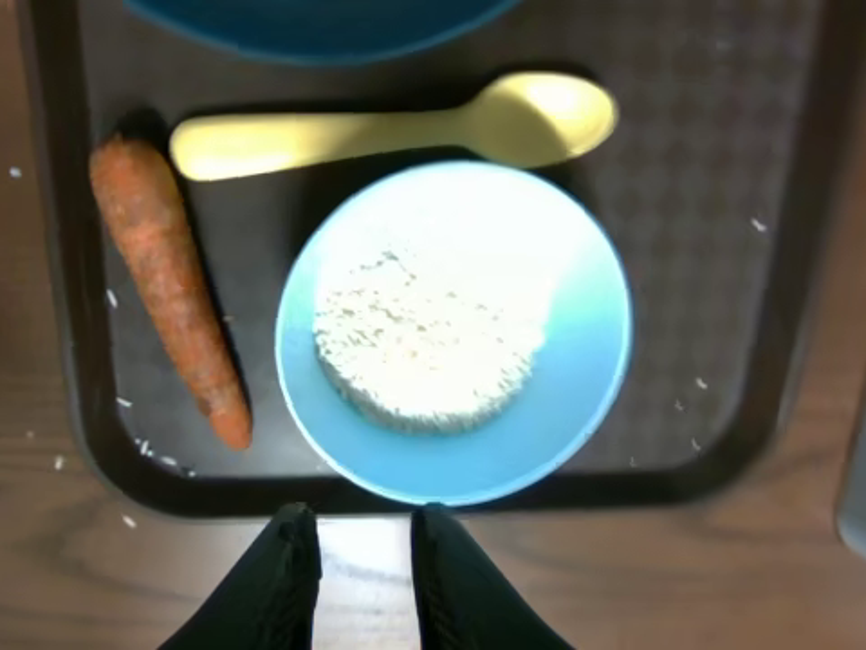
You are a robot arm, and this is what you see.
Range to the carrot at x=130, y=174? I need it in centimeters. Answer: Looks like 19.3 centimeters.
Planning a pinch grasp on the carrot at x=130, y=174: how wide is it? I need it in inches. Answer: Something like 0.9 inches.
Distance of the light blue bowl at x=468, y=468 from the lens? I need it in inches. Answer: Close to 8.8 inches.
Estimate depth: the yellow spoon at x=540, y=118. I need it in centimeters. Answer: Looks like 21.2 centimeters.
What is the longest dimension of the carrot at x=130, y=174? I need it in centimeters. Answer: Roughly 12.5 centimeters.
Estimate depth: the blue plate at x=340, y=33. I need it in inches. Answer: Close to 7.1 inches.
